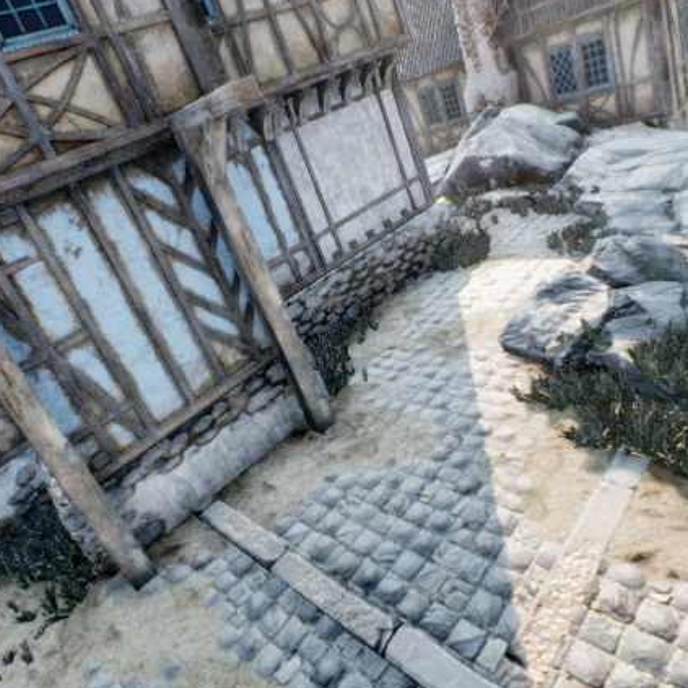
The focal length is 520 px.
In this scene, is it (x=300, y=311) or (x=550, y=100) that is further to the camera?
(x=550, y=100)

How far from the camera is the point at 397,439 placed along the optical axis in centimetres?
615

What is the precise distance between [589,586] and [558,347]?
9.21 feet

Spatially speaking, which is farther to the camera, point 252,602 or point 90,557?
point 90,557

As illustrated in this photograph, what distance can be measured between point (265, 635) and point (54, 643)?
7.77ft

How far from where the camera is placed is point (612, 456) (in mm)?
4910

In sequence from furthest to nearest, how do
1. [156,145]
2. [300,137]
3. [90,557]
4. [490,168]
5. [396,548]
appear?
[490,168] > [300,137] > [90,557] > [156,145] > [396,548]

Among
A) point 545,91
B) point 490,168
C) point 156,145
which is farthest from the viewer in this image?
point 545,91

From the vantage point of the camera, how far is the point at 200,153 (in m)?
5.16

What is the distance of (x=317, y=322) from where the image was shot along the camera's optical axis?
876cm

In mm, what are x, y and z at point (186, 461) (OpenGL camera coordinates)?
(-1848, -1334, -6175)

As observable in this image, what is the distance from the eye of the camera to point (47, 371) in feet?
16.8

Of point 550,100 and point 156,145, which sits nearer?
point 156,145

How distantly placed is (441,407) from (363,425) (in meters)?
0.99

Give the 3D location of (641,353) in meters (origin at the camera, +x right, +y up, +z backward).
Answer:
(2.92, -0.07, -5.24)

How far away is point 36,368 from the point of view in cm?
507

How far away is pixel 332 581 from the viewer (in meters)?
4.75

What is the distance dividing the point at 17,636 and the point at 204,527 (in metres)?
2.09

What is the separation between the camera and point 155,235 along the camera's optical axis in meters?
5.55

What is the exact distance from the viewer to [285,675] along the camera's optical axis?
4249 mm

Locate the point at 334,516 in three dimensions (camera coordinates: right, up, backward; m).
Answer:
(-0.11, -1.72, -5.48)

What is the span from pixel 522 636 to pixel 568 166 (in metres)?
10.8

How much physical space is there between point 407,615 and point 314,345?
4.78 m
